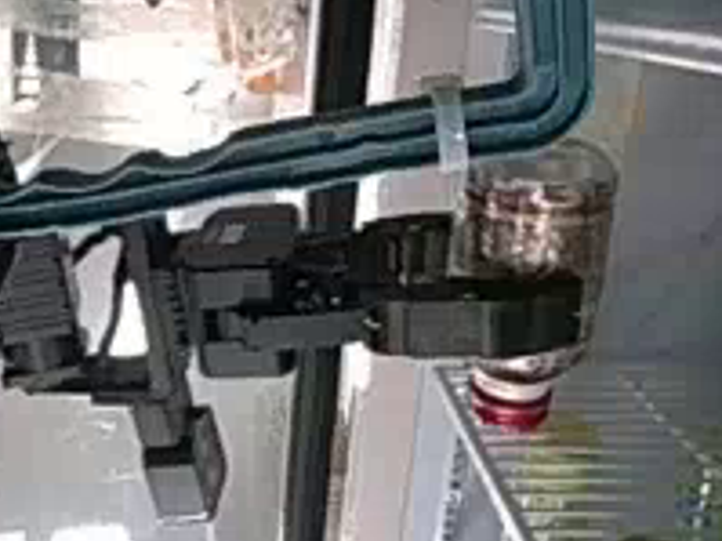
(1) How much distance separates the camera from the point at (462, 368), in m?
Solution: 0.672m, roughly.
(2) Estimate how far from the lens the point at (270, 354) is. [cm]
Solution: Approximately 34.2cm.
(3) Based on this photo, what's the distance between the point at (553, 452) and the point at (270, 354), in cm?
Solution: 34.6cm
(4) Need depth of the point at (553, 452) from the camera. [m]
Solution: It's roughly 0.620m from the lens.
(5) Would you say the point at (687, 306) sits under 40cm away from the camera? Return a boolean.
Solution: False
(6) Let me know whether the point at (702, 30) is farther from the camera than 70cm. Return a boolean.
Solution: False
